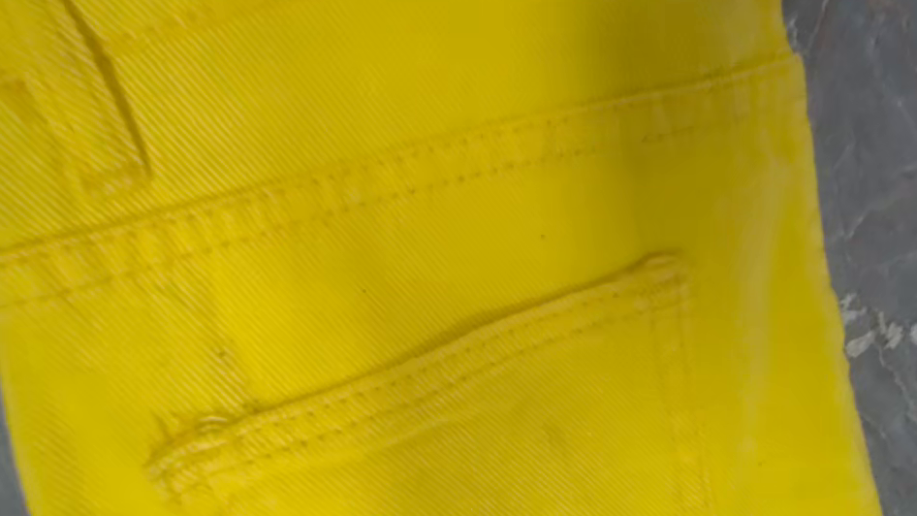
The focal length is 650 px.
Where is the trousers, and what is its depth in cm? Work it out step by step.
Location: (404, 256)
Edge pixels: (11, 434), (829, 283)
Span in the image = sqrt((829 - 11)**2 + (434 - 283)**2) = 832 px
Real span ~ 19.8 cm
Distance = focal length * real span / span in the image = 650 * 19.8 / 832 = 15.5 cm
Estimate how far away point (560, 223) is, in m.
0.16
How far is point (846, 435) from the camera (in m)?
0.18
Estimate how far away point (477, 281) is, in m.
0.16
